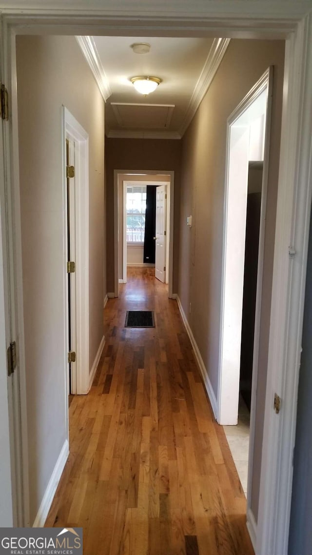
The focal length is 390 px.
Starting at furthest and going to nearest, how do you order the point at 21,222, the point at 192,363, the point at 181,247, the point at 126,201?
the point at 126,201 → the point at 181,247 → the point at 192,363 → the point at 21,222

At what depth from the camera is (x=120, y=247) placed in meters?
8.14

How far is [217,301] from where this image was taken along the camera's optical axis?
2.90 meters

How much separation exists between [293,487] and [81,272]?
2174mm

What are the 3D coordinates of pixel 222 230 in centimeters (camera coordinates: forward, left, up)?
(272, -46, 33)

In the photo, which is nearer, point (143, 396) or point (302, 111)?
point (302, 111)

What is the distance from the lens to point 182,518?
1.92 meters

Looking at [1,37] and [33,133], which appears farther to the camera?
[33,133]

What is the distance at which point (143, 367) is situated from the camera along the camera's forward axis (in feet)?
12.5

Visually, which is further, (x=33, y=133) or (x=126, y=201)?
(x=126, y=201)

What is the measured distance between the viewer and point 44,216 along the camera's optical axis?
1.81 m

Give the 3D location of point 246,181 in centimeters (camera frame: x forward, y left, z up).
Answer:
(254, -59, 63)

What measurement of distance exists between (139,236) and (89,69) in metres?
7.36

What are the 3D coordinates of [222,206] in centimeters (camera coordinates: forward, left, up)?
(270, -46, 50)

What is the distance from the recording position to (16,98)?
124 centimetres

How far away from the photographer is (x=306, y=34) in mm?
1046

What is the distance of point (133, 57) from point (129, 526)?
10.6 ft

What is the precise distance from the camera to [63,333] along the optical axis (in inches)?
88.1

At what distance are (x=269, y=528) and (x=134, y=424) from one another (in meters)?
1.61

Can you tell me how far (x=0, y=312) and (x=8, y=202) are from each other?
0.33 m

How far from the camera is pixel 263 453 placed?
4.36 feet

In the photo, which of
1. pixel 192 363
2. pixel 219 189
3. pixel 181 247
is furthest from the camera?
pixel 181 247

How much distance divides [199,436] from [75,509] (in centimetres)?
99
